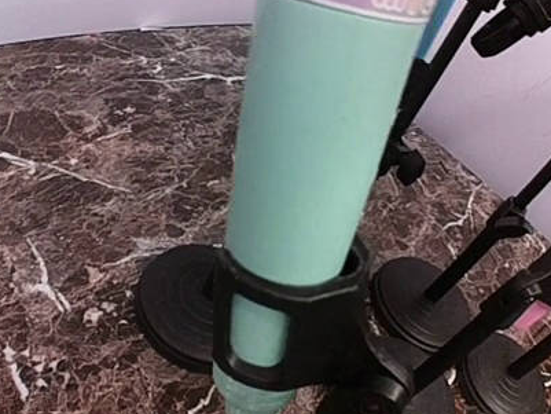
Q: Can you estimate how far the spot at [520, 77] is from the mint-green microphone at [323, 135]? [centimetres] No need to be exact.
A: Just about 74 cm.
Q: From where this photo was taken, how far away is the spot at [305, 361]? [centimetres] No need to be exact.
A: The spot at [305, 361] sits about 13 cm away.
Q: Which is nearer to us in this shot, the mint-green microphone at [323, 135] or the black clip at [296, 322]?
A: It looks like the mint-green microphone is nearer.
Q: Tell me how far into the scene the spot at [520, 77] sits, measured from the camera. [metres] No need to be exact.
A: That's 0.68 m.
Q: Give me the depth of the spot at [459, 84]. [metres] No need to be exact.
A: I'd say 0.76 m.
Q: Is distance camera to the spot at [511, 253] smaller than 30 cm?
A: No
